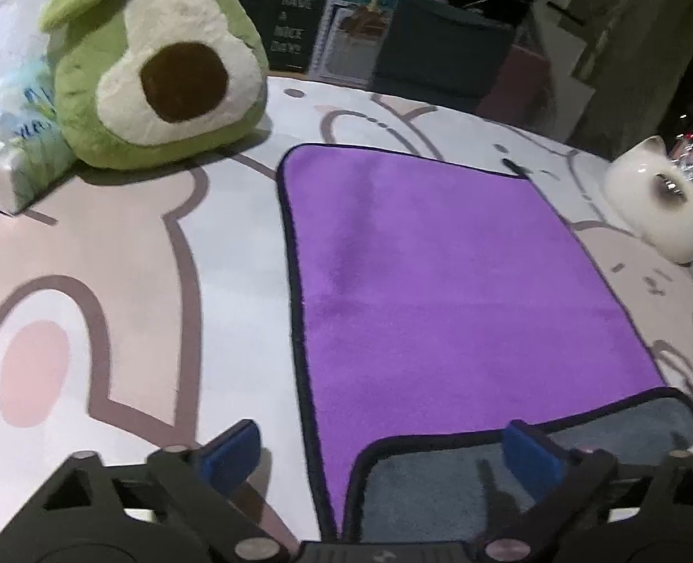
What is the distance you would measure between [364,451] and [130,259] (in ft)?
0.576

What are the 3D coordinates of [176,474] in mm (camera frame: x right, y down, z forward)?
(-39, 42, 83)

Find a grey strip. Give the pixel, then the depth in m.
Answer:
(450,492), 0.166 m

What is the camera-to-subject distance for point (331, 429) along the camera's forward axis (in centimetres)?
18.4

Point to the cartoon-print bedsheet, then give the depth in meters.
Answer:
(71, 282), 0.211 meters

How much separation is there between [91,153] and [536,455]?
12.17 inches

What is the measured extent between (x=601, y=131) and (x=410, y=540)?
11.032ft

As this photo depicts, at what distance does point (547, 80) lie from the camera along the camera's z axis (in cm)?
197.9

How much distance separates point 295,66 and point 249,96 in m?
1.817

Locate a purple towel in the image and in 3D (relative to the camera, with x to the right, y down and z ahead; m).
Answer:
(441, 276), at (0.063, -0.004, 0.281)

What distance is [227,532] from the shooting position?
0.063 metres

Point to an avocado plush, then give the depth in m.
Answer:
[157, 66], 0.247 m

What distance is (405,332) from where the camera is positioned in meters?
0.236

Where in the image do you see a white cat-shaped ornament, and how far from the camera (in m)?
(663, 202), 0.426 m

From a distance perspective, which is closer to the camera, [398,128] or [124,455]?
[124,455]

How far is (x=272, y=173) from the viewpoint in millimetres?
328

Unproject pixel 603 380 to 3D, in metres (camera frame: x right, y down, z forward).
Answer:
(0.180, 0.066, 0.253)

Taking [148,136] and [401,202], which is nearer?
[148,136]

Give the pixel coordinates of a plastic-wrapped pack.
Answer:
(3, 140)

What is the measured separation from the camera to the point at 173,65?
0.255 meters

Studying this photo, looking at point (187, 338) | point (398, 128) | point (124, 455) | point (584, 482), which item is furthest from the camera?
point (398, 128)

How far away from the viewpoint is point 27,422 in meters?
0.150

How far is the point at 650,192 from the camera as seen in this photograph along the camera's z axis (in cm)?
43.7
